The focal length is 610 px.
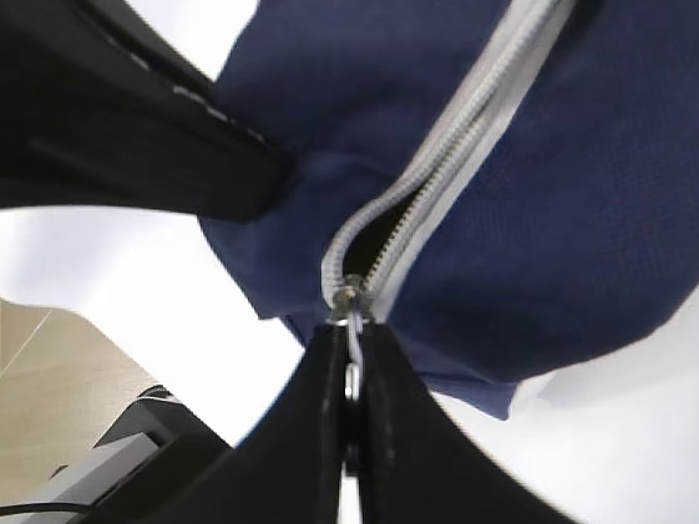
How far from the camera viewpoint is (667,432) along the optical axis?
327 mm

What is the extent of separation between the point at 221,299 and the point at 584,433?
216mm

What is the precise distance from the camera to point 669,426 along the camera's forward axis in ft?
1.07

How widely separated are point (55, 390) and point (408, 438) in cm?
120.8

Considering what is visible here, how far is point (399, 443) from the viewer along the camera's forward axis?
7.8 centimetres

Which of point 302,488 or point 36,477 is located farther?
point 36,477

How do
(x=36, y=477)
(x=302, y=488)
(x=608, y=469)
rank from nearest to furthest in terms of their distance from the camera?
(x=302, y=488), (x=608, y=469), (x=36, y=477)

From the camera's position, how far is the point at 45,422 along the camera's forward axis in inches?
44.68

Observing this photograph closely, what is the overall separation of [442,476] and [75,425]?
1195 millimetres

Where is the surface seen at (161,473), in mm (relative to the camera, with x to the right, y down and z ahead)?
(-247, 278, 824)

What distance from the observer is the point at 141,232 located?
0.38 meters

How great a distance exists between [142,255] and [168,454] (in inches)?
22.60

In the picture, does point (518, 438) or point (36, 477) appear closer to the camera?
point (518, 438)

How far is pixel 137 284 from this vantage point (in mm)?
373

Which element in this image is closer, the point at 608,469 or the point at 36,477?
the point at 608,469

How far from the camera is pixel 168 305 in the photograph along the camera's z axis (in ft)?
1.21

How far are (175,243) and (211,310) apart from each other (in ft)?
0.16

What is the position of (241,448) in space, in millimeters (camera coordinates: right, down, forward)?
(-13, 23, 78)

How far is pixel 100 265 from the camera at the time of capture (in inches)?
14.93

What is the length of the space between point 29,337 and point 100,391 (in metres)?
0.18

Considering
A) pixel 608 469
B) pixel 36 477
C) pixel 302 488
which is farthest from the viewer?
pixel 36 477

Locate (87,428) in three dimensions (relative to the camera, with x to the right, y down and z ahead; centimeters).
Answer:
(-46.6, 29.7, 111.6)

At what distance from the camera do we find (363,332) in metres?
0.11
